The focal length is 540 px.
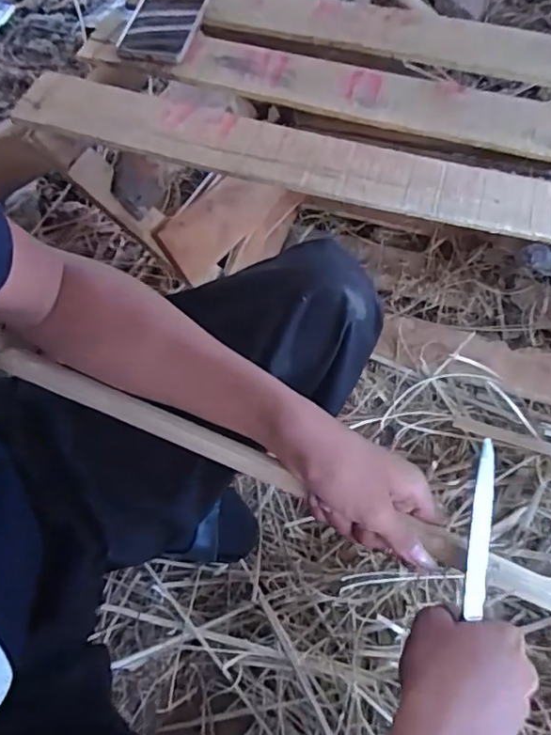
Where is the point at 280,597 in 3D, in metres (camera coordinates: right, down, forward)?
(0.008, 0.273, 0.654)

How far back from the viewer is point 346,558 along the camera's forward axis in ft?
2.19

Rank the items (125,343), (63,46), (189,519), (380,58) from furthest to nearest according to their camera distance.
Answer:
(63,46) > (380,58) > (189,519) > (125,343)

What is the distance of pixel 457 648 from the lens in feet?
1.08

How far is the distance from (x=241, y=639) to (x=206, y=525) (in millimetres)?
133

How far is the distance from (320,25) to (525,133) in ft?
0.91

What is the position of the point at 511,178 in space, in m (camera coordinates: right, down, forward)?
(0.234, -0.188, 0.517)

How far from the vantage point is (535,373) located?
2.467ft

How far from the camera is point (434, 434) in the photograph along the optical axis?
738 mm

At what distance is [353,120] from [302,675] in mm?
610

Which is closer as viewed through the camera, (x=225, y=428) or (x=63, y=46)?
(x=225, y=428)

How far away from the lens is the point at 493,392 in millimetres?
740

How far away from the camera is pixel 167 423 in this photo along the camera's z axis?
1.344 feet

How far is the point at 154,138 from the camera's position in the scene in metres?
0.55

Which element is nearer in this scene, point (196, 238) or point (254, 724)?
point (254, 724)

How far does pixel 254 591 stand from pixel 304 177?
18.79 inches

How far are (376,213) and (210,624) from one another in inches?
24.52

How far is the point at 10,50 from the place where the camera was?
101.3cm

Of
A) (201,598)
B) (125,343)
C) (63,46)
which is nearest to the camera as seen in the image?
(125,343)

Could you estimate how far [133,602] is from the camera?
2.151ft

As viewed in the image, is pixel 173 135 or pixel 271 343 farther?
pixel 173 135

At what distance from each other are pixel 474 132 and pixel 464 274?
273 mm

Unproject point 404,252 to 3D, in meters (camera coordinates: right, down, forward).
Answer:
(0.204, -0.181, 0.832)
